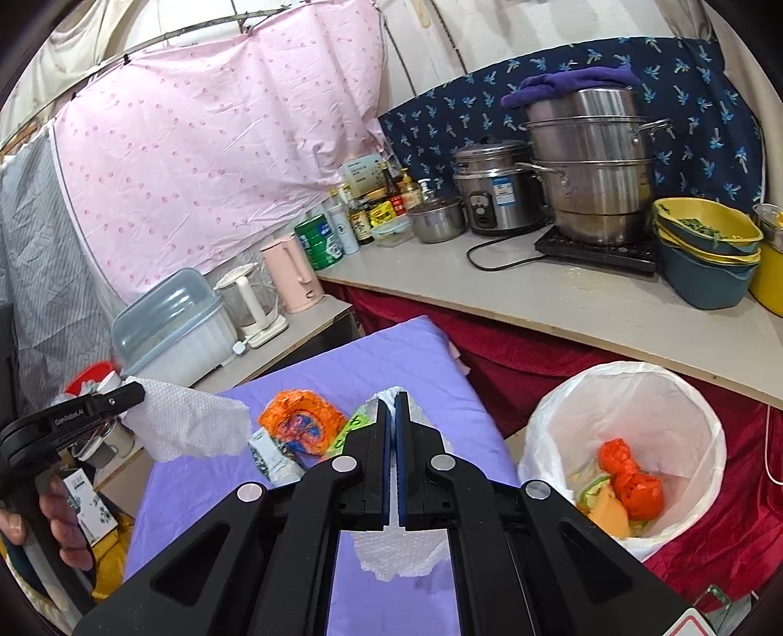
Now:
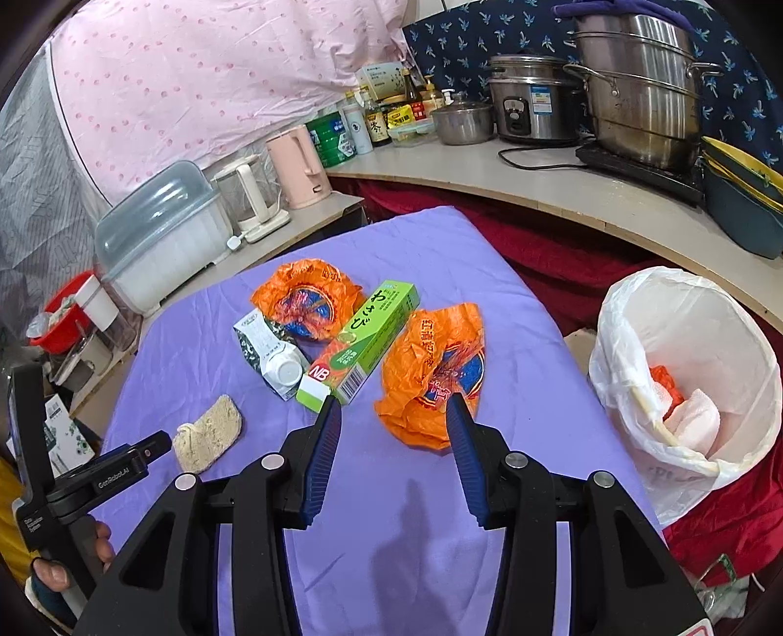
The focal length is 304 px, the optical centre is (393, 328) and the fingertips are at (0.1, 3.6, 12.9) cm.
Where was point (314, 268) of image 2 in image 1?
[305, 398]
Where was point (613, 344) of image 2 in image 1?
[534, 453]
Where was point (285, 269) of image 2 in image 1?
[283, 399]
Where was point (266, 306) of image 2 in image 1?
[271, 427]
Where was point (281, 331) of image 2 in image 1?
[283, 448]
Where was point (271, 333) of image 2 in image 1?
[276, 449]
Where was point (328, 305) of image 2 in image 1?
[318, 426]
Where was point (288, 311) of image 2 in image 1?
[288, 432]
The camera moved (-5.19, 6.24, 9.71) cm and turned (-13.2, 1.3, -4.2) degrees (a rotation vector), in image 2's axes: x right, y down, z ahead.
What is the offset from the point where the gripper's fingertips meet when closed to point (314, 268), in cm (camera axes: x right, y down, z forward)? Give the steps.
Match in image 1: (305, 398)
Lens distortion: too large to triangulate
Estimated depth ~ 34.0 cm
Right of the camera ~ -9.2 cm
Down from the camera ~ -7.0 cm
Offset = (right, down, depth) - fingertips = (-9.2, -7.0, 34.0) - (0.1, 3.6, 12.9) = (-9.3, -10.6, 21.1) cm
Is that point where the fingertips would close? no
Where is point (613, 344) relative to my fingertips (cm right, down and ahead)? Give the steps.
Match in image 1: (534, 453)
Lens distortion: too large to triangulate
Estimated depth ~ 21.1 cm
Right of the camera ~ 18.9 cm
Down from the camera ~ 1.3 cm
Offset = (right, down, depth) - fingertips = (18.9, 1.3, 21.1) - (0.1, 3.6, 12.9) = (18.8, -2.3, 8.2) cm
Is that point where the fingertips would close? no
